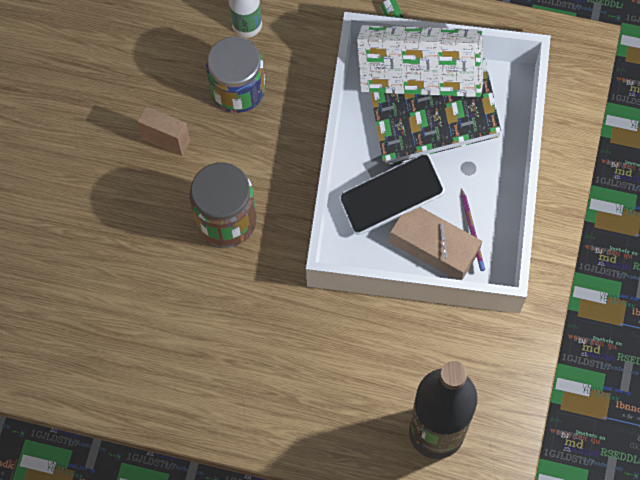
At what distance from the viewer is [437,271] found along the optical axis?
1991 mm

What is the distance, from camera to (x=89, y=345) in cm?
196.2

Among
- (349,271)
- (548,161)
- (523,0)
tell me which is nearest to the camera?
(349,271)

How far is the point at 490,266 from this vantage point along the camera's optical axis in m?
1.992

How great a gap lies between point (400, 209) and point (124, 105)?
1.467 ft

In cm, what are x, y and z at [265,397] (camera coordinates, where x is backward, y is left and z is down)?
(-193.3, 7.5, 21.6)

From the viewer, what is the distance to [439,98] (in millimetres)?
2031

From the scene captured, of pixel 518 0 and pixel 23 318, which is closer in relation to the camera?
pixel 23 318

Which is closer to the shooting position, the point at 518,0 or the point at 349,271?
the point at 349,271

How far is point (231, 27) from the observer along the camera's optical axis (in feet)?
7.001

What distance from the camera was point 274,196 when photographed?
2.037 m

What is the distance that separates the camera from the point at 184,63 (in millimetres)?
2114

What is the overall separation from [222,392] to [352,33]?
1.861ft

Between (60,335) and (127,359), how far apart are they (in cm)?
10.1

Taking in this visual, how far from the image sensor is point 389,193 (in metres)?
1.984

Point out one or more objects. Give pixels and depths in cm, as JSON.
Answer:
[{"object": "bottle", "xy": [442, 411], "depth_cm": 170.4}]

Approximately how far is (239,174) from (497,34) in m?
0.437

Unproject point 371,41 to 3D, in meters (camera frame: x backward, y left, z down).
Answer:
(-1.969, -0.072, -0.277)
